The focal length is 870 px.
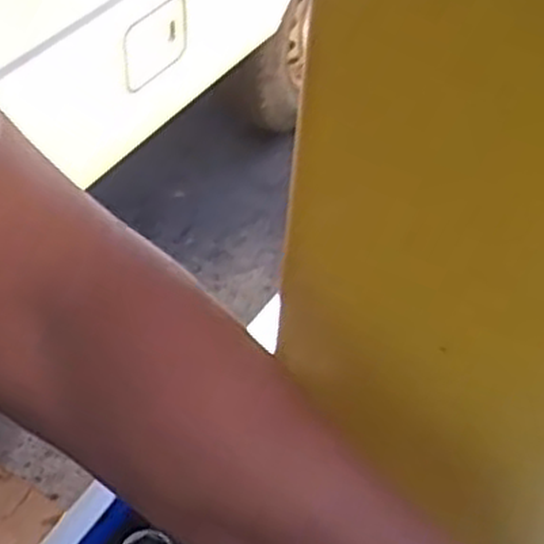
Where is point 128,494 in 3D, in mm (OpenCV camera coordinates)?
(-56, 86, 332)

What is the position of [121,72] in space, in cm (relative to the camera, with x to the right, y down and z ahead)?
(-25.1, -33.2, 145.9)

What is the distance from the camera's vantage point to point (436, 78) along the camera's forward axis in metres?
0.371

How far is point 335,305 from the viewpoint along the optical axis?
45.1 cm

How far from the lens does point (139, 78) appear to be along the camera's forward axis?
1489mm

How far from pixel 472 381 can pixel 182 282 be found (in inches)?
6.44

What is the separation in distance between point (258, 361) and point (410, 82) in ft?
0.463

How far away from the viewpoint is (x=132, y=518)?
0.472m

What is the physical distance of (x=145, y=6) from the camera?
1467 mm

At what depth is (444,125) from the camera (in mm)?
382

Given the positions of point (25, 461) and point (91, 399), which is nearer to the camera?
point (91, 399)

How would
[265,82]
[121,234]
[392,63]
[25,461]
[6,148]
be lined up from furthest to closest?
[265,82] > [25,461] > [392,63] > [121,234] > [6,148]

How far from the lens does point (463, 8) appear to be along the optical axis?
13.47 inches

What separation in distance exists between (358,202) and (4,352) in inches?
7.69

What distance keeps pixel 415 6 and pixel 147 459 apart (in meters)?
0.208

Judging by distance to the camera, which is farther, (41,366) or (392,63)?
(392,63)

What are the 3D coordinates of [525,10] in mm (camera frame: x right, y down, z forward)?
(92, -95, 323)

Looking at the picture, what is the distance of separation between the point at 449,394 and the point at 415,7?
0.183 m

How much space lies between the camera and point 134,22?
146.2 centimetres

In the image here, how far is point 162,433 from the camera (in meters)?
0.309

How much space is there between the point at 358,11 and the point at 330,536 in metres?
0.217

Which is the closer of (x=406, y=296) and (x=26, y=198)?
(x=26, y=198)

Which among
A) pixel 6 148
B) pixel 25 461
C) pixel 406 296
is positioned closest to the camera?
pixel 6 148
